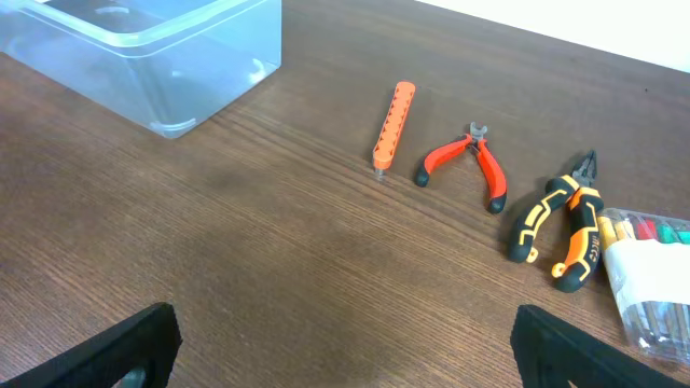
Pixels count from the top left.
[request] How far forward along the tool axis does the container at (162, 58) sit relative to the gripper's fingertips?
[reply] 20.6 centimeters
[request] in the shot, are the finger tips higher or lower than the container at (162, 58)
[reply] lower
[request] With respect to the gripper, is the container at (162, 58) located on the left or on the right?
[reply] left
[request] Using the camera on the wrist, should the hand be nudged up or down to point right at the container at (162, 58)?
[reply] up
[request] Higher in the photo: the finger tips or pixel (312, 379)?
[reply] the finger tips
